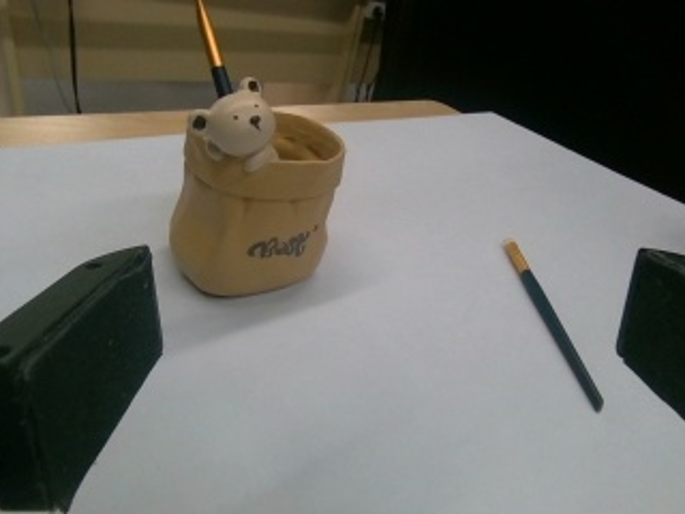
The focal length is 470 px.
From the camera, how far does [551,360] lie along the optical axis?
25.7 centimetres

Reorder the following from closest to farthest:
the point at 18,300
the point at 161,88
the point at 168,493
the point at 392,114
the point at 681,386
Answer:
1. the point at 681,386
2. the point at 168,493
3. the point at 18,300
4. the point at 392,114
5. the point at 161,88

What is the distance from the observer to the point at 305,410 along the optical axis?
0.195 m

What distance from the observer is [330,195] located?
23.6 centimetres

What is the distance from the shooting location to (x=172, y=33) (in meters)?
1.442

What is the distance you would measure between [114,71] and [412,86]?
0.932 m

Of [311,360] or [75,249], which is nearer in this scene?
[311,360]

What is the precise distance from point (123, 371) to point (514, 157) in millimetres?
522

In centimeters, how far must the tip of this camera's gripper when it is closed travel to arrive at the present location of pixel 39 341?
7.2

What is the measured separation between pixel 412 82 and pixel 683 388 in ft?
5.123

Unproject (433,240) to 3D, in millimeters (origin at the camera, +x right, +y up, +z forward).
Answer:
(65, 12, 335)

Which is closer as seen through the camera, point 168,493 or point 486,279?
point 168,493

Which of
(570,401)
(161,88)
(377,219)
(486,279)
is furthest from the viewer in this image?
(161,88)

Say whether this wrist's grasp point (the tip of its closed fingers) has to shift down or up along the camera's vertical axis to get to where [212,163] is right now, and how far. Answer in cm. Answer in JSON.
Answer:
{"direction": "up", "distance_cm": 4.8}

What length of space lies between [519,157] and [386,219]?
10.40 inches

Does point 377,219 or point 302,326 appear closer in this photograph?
point 302,326

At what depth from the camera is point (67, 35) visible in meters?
1.278

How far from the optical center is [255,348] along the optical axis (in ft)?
0.710

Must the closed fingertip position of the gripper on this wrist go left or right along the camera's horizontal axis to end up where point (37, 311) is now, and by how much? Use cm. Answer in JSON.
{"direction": "left", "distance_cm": 5.3}

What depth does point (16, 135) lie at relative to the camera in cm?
36.5

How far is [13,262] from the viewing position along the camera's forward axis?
0.225 metres

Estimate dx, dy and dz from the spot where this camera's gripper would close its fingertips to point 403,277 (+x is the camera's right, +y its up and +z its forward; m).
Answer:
(0.029, -0.005, 0.176)

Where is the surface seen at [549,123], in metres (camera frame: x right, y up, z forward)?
(0.543, 0.352, 1.219)

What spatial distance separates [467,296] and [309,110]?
36.4cm

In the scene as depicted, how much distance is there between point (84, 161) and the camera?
1.034 ft

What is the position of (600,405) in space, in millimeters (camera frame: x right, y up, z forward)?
(130, -75, 233)

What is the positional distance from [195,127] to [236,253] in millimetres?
62
